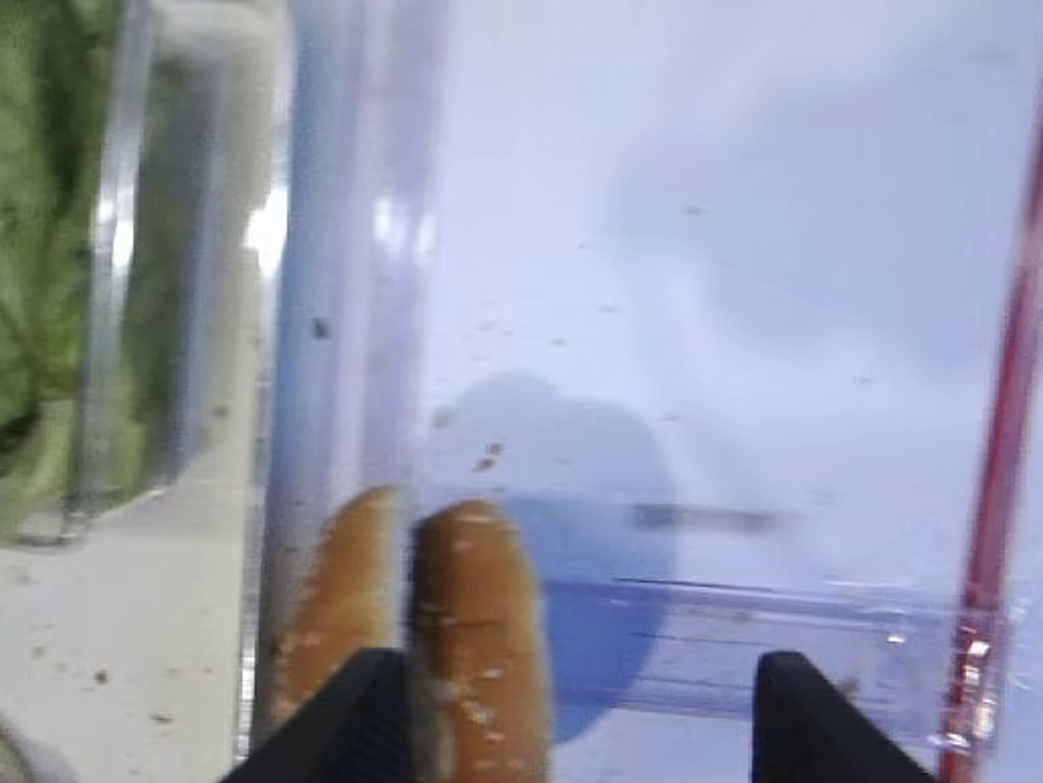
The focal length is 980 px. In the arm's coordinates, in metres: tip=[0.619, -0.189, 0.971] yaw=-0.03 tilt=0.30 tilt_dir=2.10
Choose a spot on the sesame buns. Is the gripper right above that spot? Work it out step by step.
Sesame buns: pixel (476, 709)
Going straight down, the gripper lands at: (667, 504)
Error right in the picture ≈ -0.033 m
Error up in the picture ≈ -0.029 m
Picture right, in the arm's axes = (cos(yaw), sin(yaw)) = (cos(-0.03), sin(-0.03)) = (1.000, -0.030)
Picture up, in the arm's axes = (-sin(yaw), cos(yaw)) = (0.030, 1.000)
Move = error right × picture right + error up × picture up = -0.033 × (1.000, -0.030) + (-0.029) × (0.030, 1.000) = (-0.034, -0.028) m
Target = tip + move = (0.619, -0.189) + (-0.034, -0.028) = (0.585, -0.217) m
Length of the move = √((-0.034)² + (-0.028)²) = 0.044 m
Lined up (within 0.02 m)? 0.044 ≥ 0.02, so no
